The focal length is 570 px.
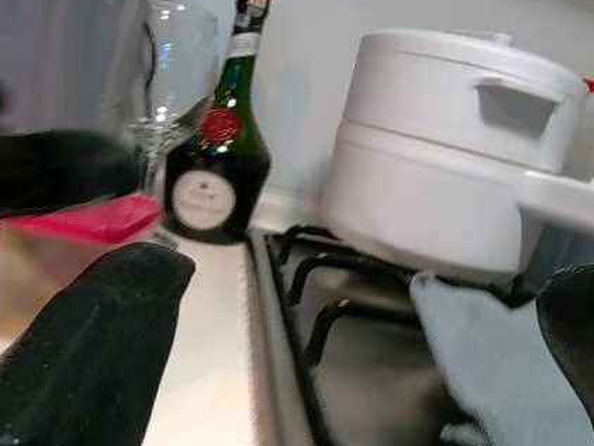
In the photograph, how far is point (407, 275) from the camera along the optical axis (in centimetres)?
43.1

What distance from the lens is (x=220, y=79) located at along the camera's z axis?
1.738 ft

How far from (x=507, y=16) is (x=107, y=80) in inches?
17.69

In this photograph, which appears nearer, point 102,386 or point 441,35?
point 102,386

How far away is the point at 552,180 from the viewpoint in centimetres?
39.0

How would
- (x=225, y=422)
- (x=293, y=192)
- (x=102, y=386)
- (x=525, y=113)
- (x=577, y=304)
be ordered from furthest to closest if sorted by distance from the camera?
(x=293, y=192)
(x=525, y=113)
(x=225, y=422)
(x=577, y=304)
(x=102, y=386)

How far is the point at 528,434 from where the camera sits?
7.88 inches

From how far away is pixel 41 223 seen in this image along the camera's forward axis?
260mm

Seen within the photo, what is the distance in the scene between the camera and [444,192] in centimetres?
39.9

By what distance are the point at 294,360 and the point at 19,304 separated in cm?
13.2

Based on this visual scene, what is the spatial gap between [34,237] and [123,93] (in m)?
0.242

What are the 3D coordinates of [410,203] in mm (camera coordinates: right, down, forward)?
(82, -14, 407)

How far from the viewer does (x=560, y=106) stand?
39.2 cm

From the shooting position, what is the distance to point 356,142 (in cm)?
44.0

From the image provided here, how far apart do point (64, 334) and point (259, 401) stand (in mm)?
211

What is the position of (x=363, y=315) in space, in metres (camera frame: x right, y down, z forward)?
(0.037, 0.051, 0.311)

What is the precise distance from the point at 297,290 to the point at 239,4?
27.8cm

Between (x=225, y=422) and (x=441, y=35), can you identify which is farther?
(x=441, y=35)

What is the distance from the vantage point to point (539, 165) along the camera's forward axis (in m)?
0.403

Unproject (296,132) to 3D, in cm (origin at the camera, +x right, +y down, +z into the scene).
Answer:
(0.0, -9.8, 62.3)

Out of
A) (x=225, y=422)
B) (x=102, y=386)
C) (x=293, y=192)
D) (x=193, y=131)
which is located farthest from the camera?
(x=293, y=192)

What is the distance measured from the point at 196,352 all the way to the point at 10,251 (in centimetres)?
10.3
